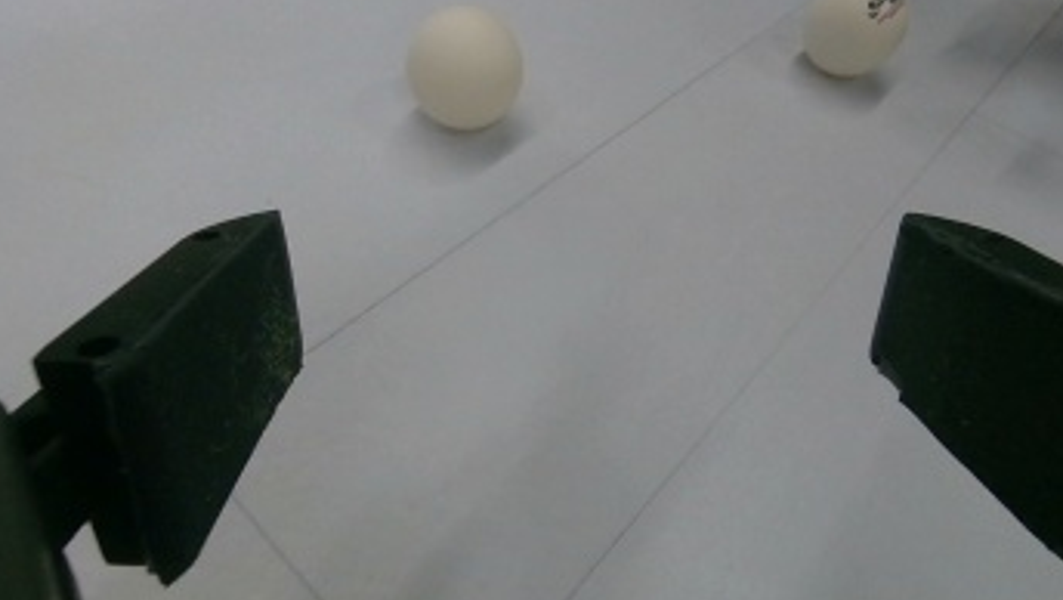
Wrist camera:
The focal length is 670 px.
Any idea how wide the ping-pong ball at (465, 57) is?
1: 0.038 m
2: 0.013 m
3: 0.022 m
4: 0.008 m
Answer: 1
